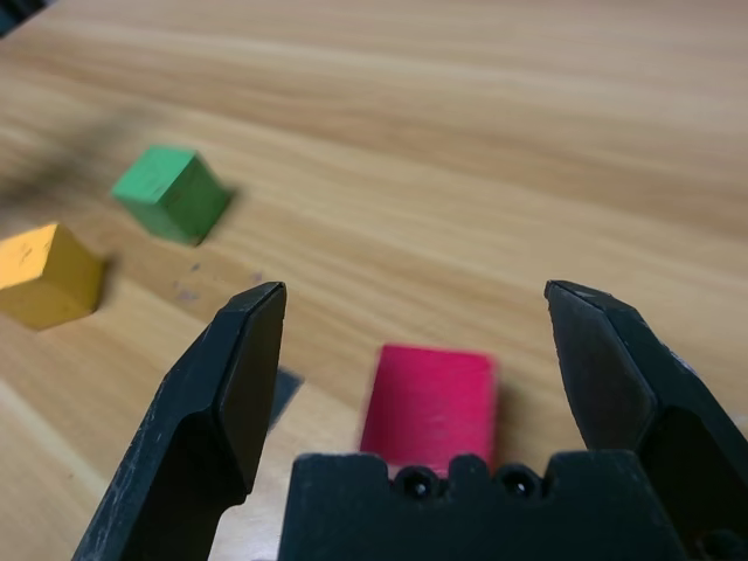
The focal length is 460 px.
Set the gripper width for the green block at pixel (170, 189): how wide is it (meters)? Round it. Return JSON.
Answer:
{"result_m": 0.06}
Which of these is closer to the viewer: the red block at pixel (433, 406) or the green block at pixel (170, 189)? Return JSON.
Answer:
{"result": "red block"}
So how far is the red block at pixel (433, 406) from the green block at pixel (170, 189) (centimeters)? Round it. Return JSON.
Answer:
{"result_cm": 18}
